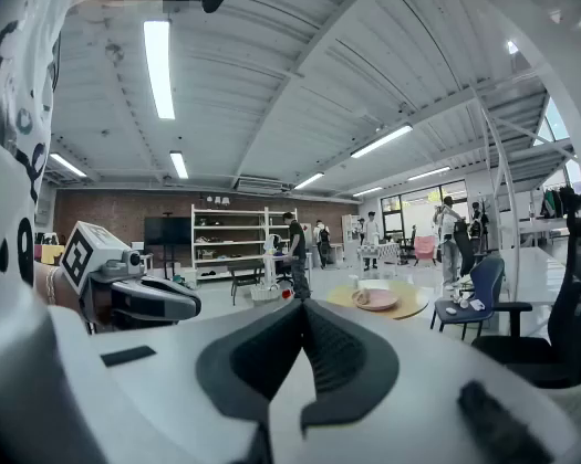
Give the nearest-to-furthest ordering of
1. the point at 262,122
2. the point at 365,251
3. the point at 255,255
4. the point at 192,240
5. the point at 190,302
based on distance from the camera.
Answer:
the point at 190,302
the point at 262,122
the point at 365,251
the point at 192,240
the point at 255,255

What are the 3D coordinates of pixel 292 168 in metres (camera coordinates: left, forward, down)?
(-0.046, 4.286, -1.711)

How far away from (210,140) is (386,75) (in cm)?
302.7

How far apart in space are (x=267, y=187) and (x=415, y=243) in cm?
489.5

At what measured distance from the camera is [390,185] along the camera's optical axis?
4651mm

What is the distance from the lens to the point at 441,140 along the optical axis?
245.7cm

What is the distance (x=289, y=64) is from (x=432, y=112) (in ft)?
7.11

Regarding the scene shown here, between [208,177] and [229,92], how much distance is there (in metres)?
3.17

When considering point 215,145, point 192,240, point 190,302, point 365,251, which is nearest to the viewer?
point 190,302

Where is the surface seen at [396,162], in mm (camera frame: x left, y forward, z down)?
(-2881, 3783, -1863)

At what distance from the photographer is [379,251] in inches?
126.48

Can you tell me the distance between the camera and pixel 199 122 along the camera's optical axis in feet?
7.12

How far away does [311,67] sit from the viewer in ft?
4.44

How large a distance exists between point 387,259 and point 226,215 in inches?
174.98

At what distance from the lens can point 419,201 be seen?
14.910ft

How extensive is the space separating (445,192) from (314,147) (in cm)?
435.7

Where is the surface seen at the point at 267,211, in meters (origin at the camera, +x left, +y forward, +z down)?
(0.686, 4.862, -0.597)

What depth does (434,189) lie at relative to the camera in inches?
160.35

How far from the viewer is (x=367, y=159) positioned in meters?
3.70

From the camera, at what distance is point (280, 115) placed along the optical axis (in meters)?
2.20

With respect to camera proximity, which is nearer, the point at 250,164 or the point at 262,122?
the point at 262,122

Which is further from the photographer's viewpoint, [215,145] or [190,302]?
[215,145]
